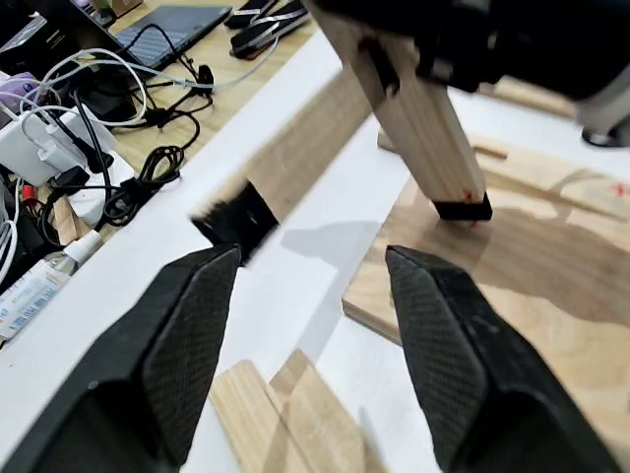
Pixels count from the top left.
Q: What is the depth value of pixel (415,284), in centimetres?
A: 7.7
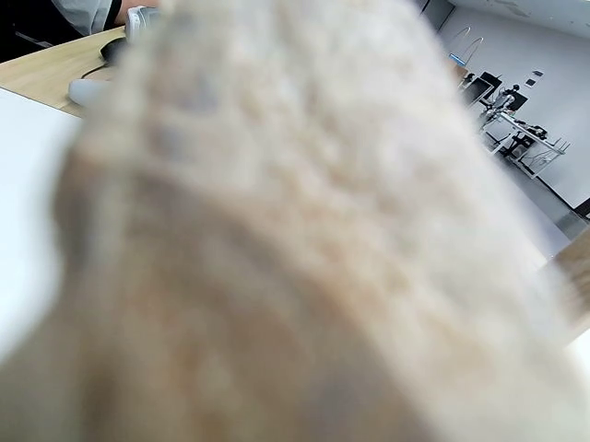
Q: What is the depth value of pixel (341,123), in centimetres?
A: 6.2
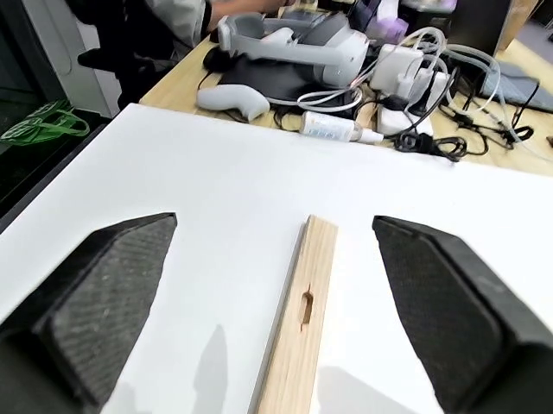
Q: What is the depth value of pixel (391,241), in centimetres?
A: 8.5
